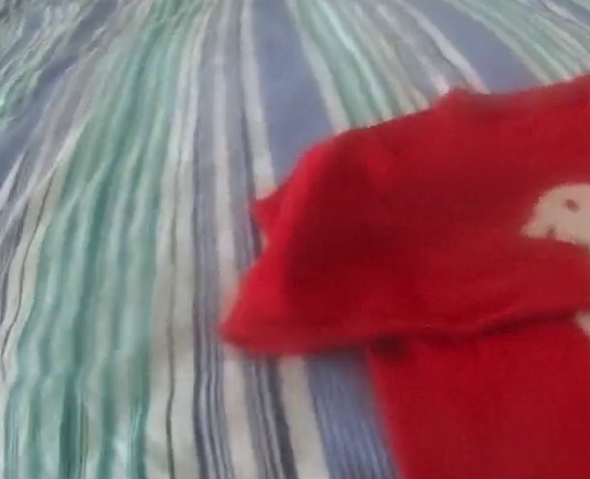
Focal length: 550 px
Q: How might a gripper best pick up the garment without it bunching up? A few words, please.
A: Pinch an edge and lift slowly
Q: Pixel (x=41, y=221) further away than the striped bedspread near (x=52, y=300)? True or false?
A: true
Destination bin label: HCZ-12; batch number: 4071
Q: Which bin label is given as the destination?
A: The destination bin label is HCZ-12.
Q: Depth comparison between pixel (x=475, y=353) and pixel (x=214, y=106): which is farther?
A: pixel (x=214, y=106)
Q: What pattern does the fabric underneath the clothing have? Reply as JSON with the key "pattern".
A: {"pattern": "stripes"}
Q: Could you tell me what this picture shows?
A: A red garment with a pale motif lies on a striped fabric in green, blue and white, in a slightly blurry close view.
